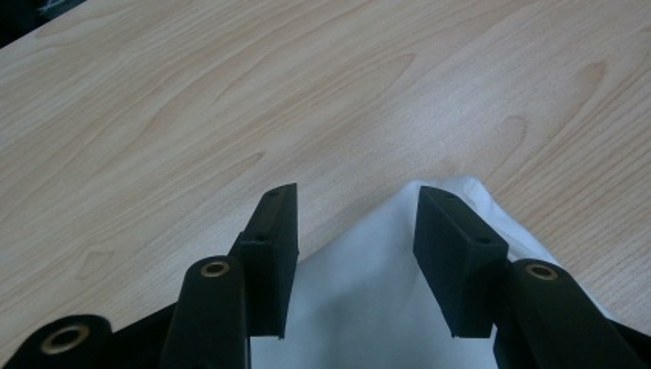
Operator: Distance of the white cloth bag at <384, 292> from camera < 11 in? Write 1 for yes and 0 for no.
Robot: 1
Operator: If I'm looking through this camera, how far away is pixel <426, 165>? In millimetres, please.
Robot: ~160 mm.
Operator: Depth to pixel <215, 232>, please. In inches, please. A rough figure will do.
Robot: ~6 in.
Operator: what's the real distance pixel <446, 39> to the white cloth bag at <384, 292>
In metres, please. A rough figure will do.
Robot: ~0.14 m.
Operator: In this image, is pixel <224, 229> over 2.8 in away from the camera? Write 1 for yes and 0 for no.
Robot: 1
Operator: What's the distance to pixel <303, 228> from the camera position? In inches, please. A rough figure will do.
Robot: ~6 in.
